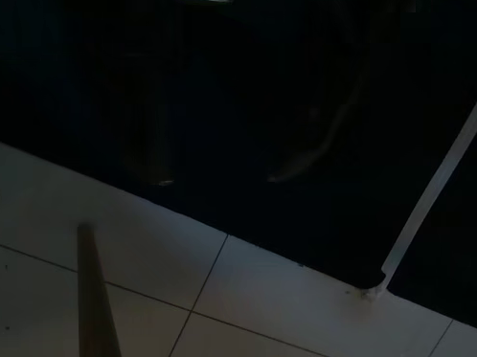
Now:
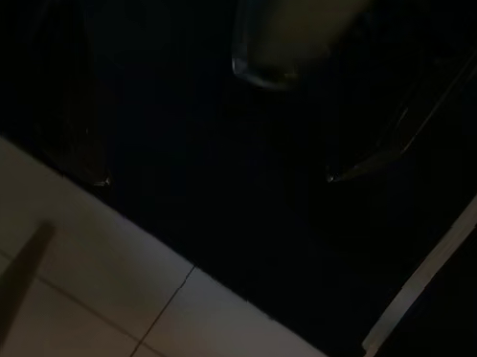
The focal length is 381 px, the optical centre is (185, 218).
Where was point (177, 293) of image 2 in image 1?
[216, 261]
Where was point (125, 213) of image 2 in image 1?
[157, 200]
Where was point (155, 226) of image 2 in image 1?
[187, 206]
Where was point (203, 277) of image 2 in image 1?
[237, 242]
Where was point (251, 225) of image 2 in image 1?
[274, 187]
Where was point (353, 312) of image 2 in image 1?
[372, 245]
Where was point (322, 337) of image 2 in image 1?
[348, 271]
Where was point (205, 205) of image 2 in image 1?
[230, 177]
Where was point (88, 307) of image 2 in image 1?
[137, 292]
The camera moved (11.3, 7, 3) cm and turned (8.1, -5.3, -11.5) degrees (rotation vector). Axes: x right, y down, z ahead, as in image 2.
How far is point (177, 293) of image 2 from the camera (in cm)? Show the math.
In image 1: (216, 261)
Lens distortion: small
With the camera's turn undone = (216, 261) rotated by (-8.1, 5.3, 11.5) degrees = (238, 326)
Parallax in x = 238 − 177 = 61 px
Pixels from centre = 238 − 185 = 53 px
Depth = (focal length × move right − pixels from centre × move ahead) / parallax = (381 × 11.3 − 53 × 3) / 61 = (4305.3 − 159) / 61 = 4146.3 / 61 = 68.0 cm
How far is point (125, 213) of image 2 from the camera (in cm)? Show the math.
In image 1: (157, 200)
Lens distortion: small
With the camera's turn undone = (157, 200) rotated by (-8.1, 5.3, 11.5) degrees = (191, 252)
Parallax in x = 191 − 125 = 66 px
Pixels from centre = 191 − 185 = 6 px
Depth = (focal length × move right − pixels from centre × move ahead) / parallax = (381 × 11.3 − 6 × 3) / 66 = (4305.3 − 18) / 66 = 4287.3 / 66 = 65.0 cm
